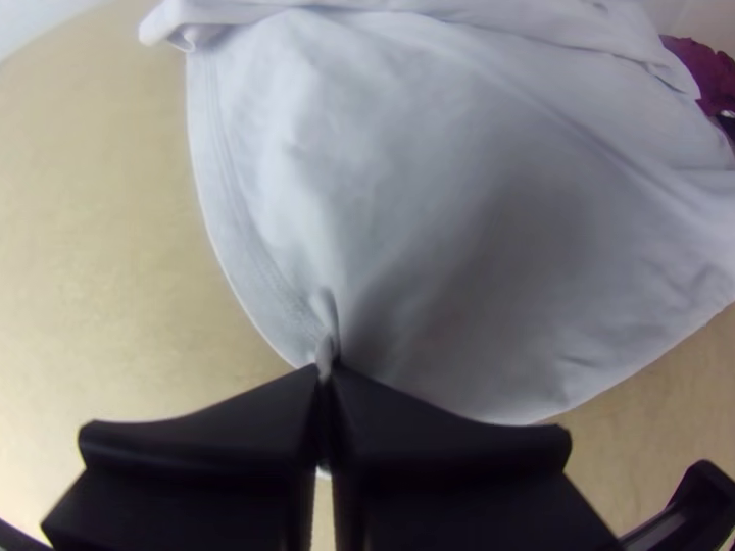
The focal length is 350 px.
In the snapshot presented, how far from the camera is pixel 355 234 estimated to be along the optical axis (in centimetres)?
13.4

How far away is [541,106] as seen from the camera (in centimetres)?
16.9

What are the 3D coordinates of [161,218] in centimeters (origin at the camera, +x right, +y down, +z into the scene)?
(-8.2, -2.3, 12.3)

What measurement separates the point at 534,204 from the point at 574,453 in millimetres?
113

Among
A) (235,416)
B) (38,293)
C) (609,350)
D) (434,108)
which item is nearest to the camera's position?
(235,416)

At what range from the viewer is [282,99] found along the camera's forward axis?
0.154 m

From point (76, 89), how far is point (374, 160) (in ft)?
0.657

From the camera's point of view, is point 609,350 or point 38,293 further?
point 609,350

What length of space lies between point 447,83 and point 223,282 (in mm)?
153

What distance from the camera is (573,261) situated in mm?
148

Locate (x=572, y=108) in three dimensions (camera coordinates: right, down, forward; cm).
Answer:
(12.4, -9.7, 16.6)

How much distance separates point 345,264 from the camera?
12.5 centimetres

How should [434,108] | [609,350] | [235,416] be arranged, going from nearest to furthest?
[235,416] < [609,350] < [434,108]

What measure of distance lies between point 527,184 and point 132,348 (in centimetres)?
18.6

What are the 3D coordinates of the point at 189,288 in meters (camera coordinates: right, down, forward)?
(-0.064, 0.004, 0.115)

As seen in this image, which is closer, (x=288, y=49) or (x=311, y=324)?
(x=311, y=324)

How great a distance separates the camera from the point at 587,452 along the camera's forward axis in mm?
115

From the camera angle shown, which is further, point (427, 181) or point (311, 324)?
point (427, 181)

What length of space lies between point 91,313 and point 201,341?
50 millimetres

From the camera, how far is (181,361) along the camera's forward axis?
10.6cm

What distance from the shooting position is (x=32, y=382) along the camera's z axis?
3.50 inches

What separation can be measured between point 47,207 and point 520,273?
222 millimetres

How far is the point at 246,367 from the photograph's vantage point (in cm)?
10.9
